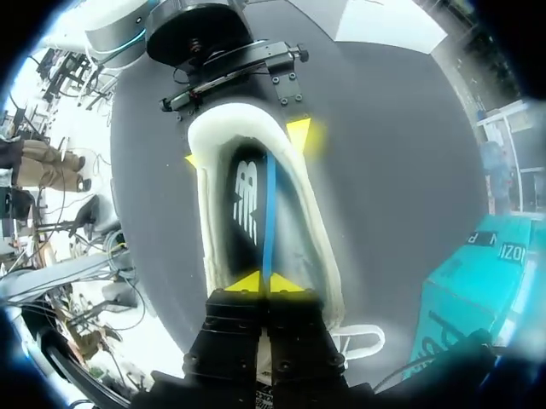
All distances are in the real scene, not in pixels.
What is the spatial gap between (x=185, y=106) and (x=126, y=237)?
19.7cm

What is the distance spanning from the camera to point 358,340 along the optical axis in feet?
0.598

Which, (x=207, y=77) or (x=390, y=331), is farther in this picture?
(x=390, y=331)

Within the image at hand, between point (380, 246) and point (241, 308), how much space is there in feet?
0.592

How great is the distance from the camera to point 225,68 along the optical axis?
0.375 feet

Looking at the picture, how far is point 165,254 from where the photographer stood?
19.5 cm

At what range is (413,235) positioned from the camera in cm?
17.7

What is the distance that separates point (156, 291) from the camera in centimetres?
19.9

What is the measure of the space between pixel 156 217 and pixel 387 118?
32.3 cm

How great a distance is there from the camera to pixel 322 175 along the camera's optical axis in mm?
182

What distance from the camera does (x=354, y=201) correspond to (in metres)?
0.181

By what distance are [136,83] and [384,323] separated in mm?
561

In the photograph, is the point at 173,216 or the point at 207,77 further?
the point at 173,216

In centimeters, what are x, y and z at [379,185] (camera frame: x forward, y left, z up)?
(17.9, -13.0, 2.5)

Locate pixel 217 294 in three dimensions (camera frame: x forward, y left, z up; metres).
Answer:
(0.087, 0.027, -0.048)

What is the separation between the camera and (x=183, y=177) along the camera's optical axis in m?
0.191

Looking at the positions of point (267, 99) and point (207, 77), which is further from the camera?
point (267, 99)
